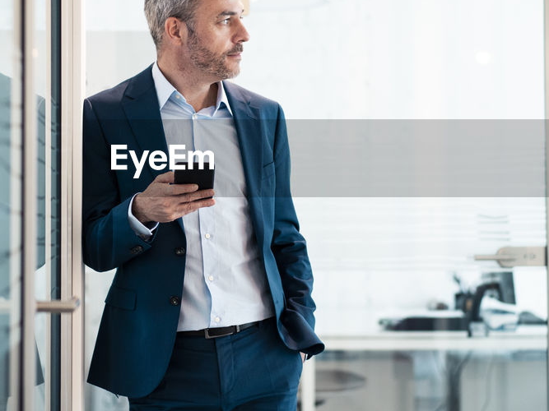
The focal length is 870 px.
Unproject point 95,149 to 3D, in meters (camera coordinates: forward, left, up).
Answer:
(2.08, 0.43, 0.14)

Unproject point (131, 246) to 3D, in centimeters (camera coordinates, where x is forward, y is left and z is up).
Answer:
(195, 32, -9)

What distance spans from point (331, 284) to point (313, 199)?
0.90 ft

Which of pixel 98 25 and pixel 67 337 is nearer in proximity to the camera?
pixel 67 337

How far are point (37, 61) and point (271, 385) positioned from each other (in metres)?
0.93

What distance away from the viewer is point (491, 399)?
2850 millimetres

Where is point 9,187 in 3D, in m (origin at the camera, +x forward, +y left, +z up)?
(1.42, 0.44, 0.03)

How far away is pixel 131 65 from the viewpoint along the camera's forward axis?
2606 mm

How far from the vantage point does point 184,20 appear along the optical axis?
83.5 inches

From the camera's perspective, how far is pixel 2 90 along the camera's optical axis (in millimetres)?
1366

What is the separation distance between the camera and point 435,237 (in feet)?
9.20

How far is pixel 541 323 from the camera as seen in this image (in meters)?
2.86

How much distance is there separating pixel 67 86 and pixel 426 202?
4.17 ft

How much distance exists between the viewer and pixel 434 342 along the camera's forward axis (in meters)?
2.83

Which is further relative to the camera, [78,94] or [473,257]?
[473,257]

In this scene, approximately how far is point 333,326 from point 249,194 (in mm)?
811

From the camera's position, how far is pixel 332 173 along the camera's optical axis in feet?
8.94

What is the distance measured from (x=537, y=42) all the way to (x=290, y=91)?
822 mm

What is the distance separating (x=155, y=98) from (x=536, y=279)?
4.72 ft

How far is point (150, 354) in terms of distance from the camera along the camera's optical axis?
1985 mm

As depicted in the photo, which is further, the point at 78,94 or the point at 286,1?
the point at 286,1
